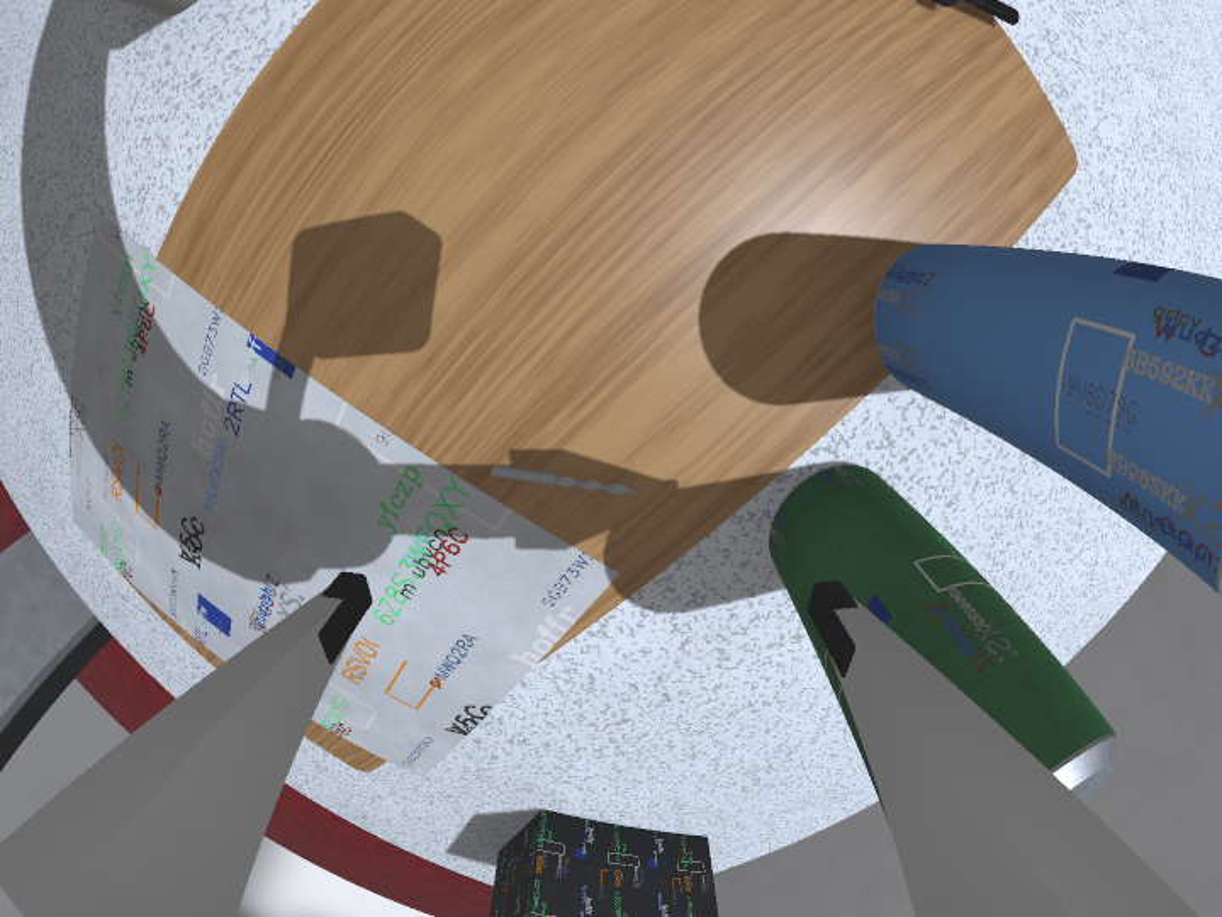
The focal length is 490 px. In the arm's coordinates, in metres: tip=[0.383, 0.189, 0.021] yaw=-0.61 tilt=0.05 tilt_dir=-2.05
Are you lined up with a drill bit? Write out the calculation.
Drill bit: pixel (555, 479)
Where the gripper would land: (594, 476)
Offset right in the image: about -0.013 m
Offset up in the image: about -0.001 m
Image right, in the arm's axes = (cos(yaw), sin(yaw)) = (cos(-0.61), sin(-0.61)) = (0.820, -0.573)
Image up, in the arm's axes = (-sin(yaw), cos(yaw)) = (0.573, 0.820)
Move = offset right * image right + offset up * image up = -0.013 * (0.820, -0.573) + (-0.001) * (0.573, 0.820) = (-0.011, 0.007) m
Target = tip + move = (0.383, 0.189) + (-0.011, 0.007) = (0.372, 0.196) m
Length of the move = sqrt((-0.011)^2 + 0.007^2) = 0.013 m
Lined up (within 0.02 m)? 0.013 < 0.02, so yes
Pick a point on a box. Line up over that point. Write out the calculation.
Box: pixel (601, 871)
Where the gripper would land: (594, 476)
Offset right in the image: about 0.004 m
Offset up in the image: about -0.258 m
Image right, in the arm's axes = (cos(yaw), sin(yaw)) = (cos(-0.61), sin(-0.61)) = (0.820, -0.573)
Image up, in the arm's axes = (-sin(yaw), cos(yaw)) = (0.573, 0.820)
Move = offset right * image right + offset up * image up = 0.004 * (0.820, -0.573) + (-0.258) * (0.573, 0.820) = (-0.145, -0.214) m
Target = tip + move = (0.383, 0.189) + (-0.145, -0.214) = (0.238, -0.025) m
Length of the move = sqrt((-0.145)^2 + (-0.214)^2) = 0.258 m
Already lined up (within 0.02 m)? 0.258 >= 0.02, so no
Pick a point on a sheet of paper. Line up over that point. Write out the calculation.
Sheet of paper: pixel (296, 505)
Where the gripper would land: (594, 476)
Offset right in the image: about -0.123 m
Offset up in the image: about -0.016 m
Image right, in the arm's axes = (cos(yaw), sin(yaw)) = (cos(-0.61), sin(-0.61)) = (0.820, -0.573)
Image up, in the arm's axes = (-sin(yaw), cos(yaw)) = (0.573, 0.820)
Move = offset right * image right + offset up * image up = -0.123 * (0.820, -0.573) + (-0.016) * (0.573, 0.820) = (-0.110, 0.057) m
Target = tip + move = (0.383, 0.189) + (-0.110, 0.057) = (0.273, 0.246) m
Length of the move = sqrt((-0.110)^2 + 0.057^2) = 0.124 m
Already lined up (within 0.02 m)? 0.124 >= 0.02, so no
